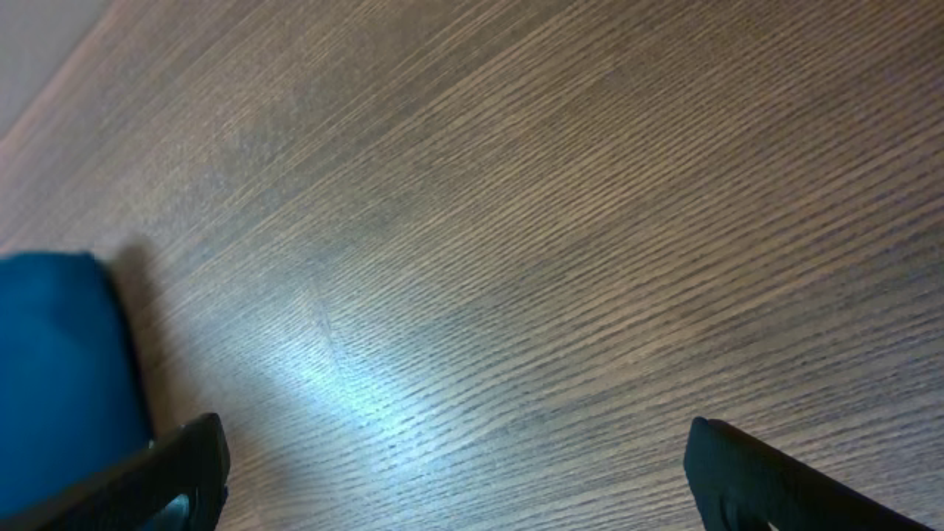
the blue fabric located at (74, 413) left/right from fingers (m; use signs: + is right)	-0.21
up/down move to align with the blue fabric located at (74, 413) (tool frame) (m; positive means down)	0.11
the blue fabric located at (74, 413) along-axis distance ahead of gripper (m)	0.12
